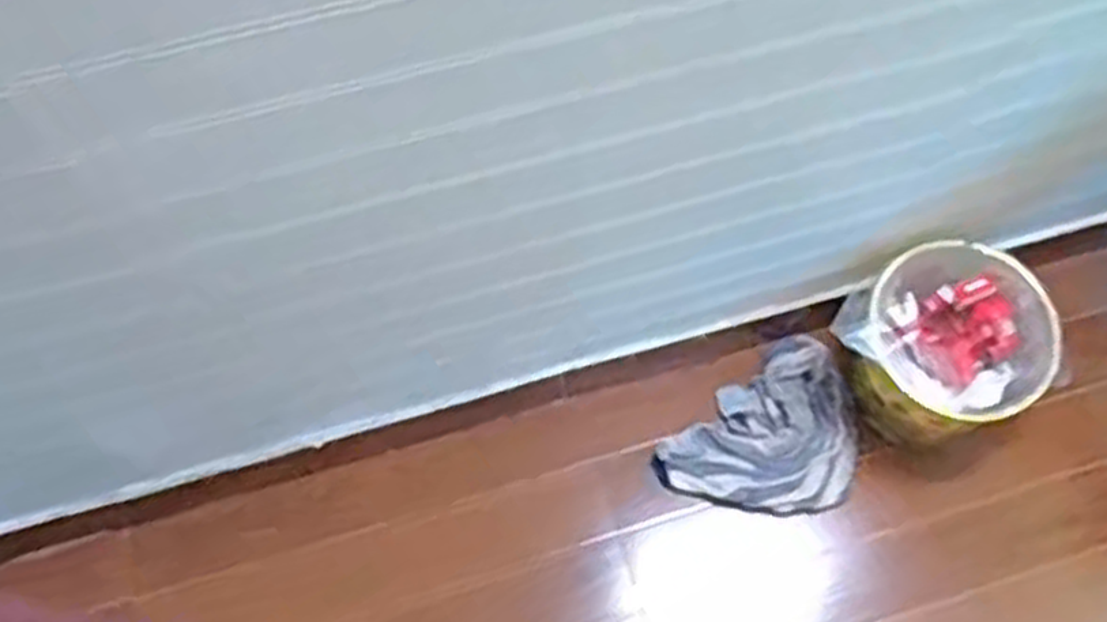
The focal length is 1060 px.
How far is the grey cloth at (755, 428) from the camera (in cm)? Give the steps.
Edge pixels: (651, 454), (859, 453)
True span ≈ 27.7 cm
Span in pixels = √((859 - 651)² + (454 - 453)²) = 208 px
Distance from the camera = focal length × true span / span in pixels = 1060 × 27.7 / 208 = 141.2 cm
